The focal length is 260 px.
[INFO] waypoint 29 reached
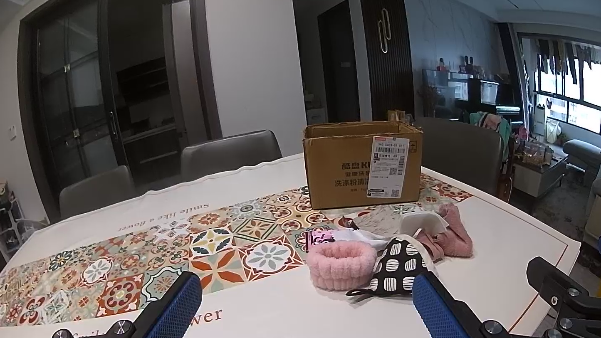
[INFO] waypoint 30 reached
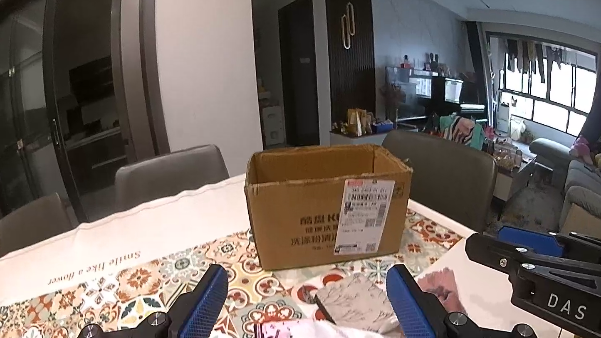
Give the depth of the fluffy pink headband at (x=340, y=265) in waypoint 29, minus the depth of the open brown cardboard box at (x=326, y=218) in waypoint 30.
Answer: -2.3 in.
